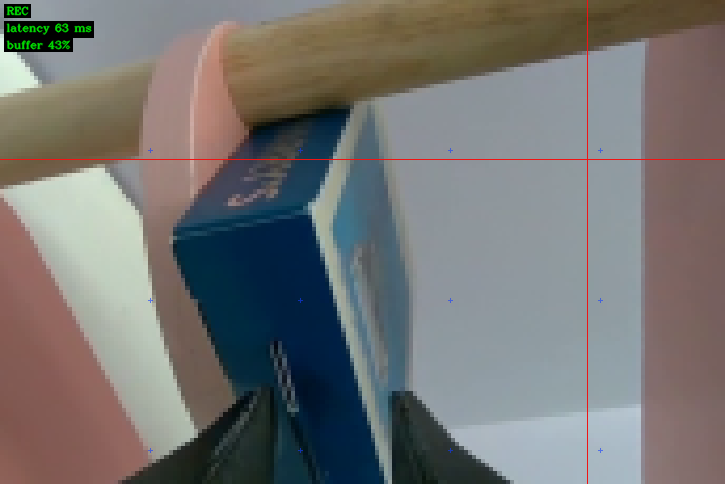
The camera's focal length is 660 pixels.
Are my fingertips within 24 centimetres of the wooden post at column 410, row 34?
yes
